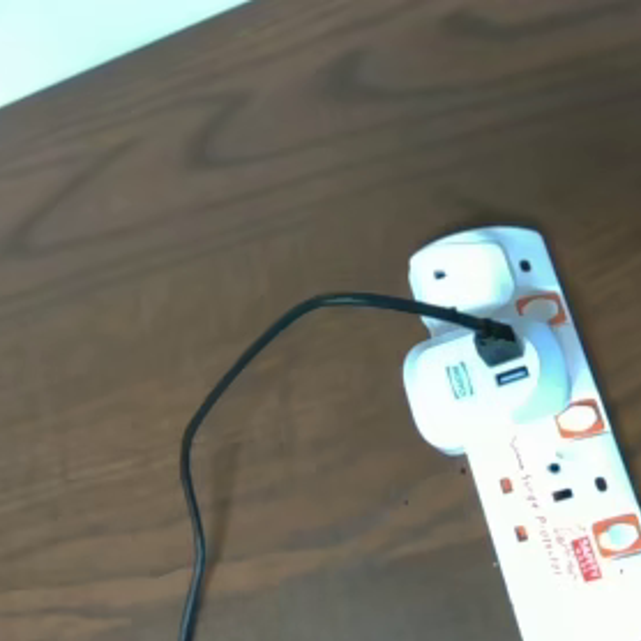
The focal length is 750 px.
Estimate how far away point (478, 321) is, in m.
0.301
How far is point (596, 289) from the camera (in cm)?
37.5
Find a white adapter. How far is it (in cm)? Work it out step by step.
Location: (515, 413)
Edges: (496, 550), (635, 500)
Size in pixels = √((635 − 496)² + (550 − 500)²) = 148 px
True size ≈ 6.5 cm
Distance = focal length × true size ÷ size in pixels = 750 × 6.5 ÷ 148 = 32.9 cm
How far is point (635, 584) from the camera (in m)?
0.318
